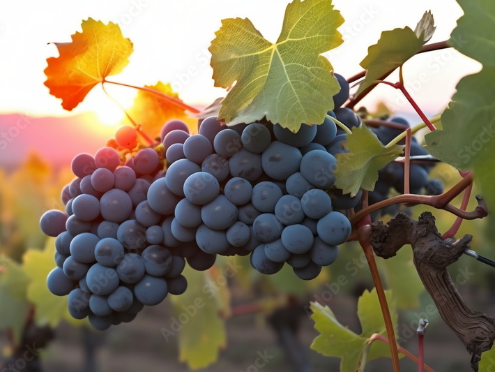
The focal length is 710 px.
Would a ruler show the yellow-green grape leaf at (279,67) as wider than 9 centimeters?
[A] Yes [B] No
B
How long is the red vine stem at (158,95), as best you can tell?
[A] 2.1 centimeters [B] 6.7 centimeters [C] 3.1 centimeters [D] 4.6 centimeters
D
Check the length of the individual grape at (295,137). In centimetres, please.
1.7 centimeters.
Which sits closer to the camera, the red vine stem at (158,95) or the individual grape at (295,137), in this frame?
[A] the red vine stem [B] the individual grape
B
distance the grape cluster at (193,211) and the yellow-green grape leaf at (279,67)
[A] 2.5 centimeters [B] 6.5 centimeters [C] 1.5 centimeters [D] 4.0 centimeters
B
